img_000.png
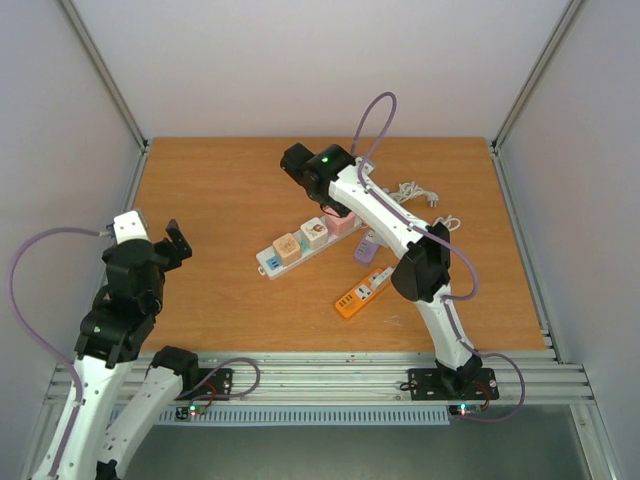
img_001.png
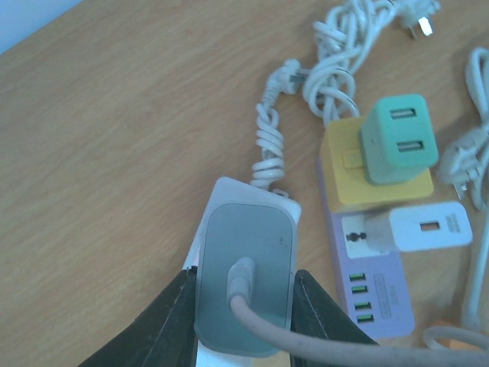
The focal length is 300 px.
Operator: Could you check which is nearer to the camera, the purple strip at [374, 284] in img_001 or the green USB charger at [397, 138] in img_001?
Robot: green USB charger
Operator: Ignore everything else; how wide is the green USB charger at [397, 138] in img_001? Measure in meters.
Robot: 0.040
